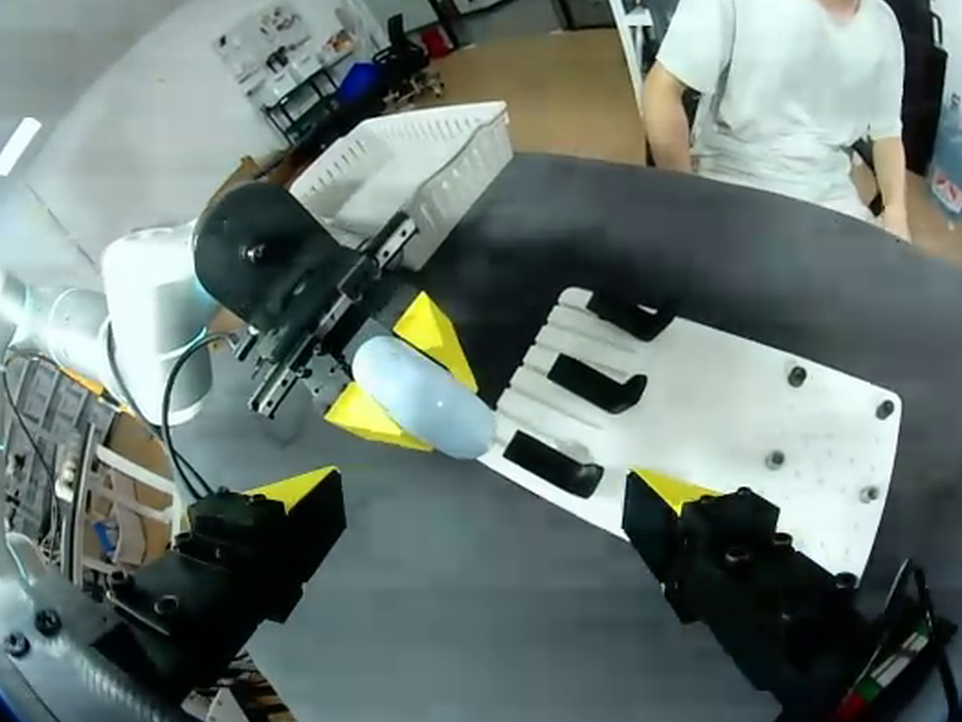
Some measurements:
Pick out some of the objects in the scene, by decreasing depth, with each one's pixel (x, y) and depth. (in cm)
- black office chair: [404, 65], 272.9 cm
- white plastic basket: [434, 164], 55.0 cm

